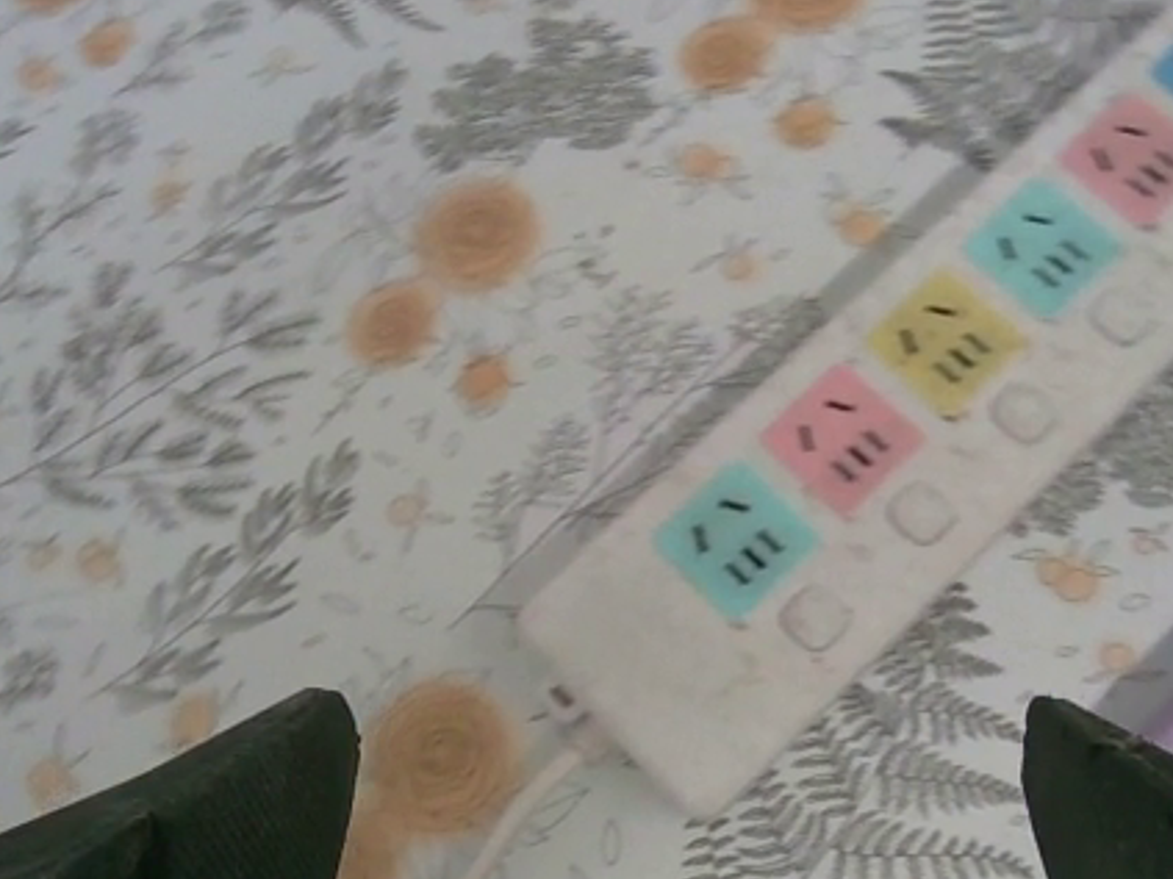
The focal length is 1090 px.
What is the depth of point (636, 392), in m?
0.347
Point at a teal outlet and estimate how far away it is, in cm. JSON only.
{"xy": [736, 536], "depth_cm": 30.2}
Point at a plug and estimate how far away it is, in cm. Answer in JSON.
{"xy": [1138, 159], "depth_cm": 32.1}
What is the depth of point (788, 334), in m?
0.348
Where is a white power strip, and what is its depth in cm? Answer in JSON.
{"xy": [847, 492], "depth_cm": 30.3}
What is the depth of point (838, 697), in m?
0.320
